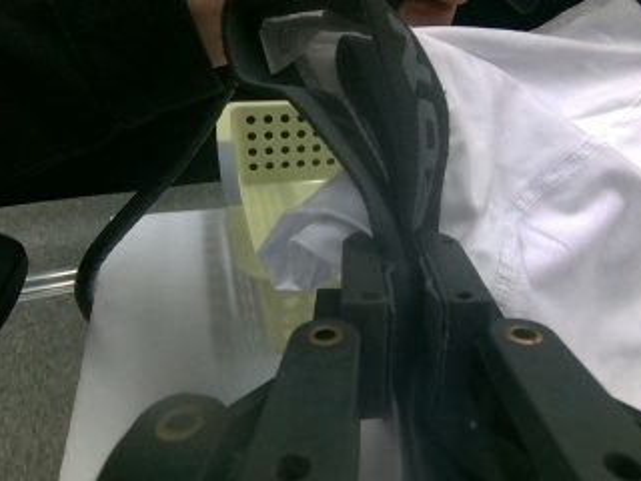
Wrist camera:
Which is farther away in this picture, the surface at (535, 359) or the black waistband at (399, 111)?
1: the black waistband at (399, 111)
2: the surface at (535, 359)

1

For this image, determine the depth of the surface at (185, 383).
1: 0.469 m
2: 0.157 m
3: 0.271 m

3

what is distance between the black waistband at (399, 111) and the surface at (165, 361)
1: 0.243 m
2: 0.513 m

1

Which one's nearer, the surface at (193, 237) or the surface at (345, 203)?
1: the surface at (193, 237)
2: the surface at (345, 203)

2

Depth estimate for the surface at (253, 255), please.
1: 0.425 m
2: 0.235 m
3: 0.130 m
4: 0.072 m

2

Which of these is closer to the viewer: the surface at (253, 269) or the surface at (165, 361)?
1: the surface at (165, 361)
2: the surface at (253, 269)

2

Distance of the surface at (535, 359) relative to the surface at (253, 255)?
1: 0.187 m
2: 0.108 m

1

